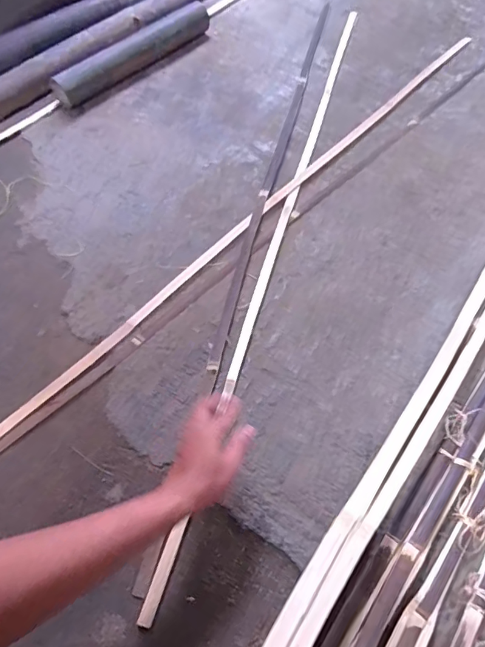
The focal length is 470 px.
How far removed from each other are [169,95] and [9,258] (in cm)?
59.1

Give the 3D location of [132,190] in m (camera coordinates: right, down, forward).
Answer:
(-0.231, -0.277, 1.015)

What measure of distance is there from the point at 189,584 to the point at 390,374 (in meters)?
0.424

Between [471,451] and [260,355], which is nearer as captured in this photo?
[471,451]

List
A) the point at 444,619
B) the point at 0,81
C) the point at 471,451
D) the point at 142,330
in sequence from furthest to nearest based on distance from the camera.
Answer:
the point at 0,81 > the point at 142,330 > the point at 471,451 > the point at 444,619

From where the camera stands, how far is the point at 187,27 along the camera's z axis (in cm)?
127.4

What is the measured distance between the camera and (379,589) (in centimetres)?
56.1

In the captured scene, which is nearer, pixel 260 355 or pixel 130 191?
pixel 260 355

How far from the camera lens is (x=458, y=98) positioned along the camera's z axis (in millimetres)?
1141

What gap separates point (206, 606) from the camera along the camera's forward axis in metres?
0.574

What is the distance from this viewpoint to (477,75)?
46.86 inches

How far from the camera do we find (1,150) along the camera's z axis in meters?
1.095

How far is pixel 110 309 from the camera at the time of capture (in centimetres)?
83.5

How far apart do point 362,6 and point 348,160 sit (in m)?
0.613

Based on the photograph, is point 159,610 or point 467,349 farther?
point 467,349

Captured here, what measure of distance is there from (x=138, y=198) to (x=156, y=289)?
247 millimetres

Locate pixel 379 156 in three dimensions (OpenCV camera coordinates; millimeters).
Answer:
(292, -356, 1045)

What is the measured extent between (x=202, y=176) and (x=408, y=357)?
558 millimetres

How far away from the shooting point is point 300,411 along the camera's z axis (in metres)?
0.721

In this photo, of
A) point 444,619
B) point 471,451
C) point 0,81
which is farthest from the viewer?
point 0,81

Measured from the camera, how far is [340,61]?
1228mm

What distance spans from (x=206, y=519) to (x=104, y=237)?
22.76 inches

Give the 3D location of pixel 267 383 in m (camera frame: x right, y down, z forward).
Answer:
(0.040, 0.097, 0.750)
